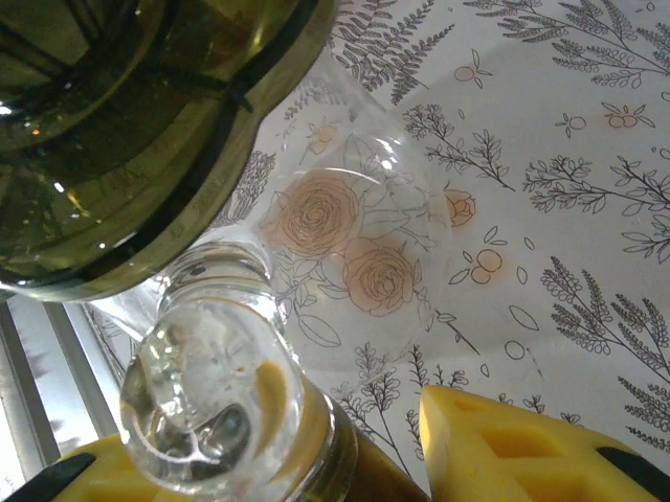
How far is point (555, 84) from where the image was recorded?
0.536ft

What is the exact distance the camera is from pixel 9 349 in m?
0.213

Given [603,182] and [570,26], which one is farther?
[570,26]

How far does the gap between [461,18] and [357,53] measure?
0.051 m

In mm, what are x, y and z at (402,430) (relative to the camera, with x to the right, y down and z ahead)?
(22, 61, 138)

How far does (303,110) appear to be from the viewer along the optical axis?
203 millimetres

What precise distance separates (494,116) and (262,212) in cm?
10.9

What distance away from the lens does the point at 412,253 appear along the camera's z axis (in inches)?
6.23

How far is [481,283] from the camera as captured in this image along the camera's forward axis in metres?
0.146

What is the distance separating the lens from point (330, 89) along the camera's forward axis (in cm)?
20.2

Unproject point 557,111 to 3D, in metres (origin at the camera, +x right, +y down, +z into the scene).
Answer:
(0.086, -0.055, 0.159)

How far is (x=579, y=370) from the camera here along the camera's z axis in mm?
127

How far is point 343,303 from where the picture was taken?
16.0cm

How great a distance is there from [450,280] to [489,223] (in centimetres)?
2.6

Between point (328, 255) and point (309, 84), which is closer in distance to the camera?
point (328, 255)

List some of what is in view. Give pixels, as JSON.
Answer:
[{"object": "clear glass handle", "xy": [215, 392]}, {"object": "olive dripper", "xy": [126, 126]}]

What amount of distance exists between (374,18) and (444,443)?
0.675ft

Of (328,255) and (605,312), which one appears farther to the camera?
(328,255)
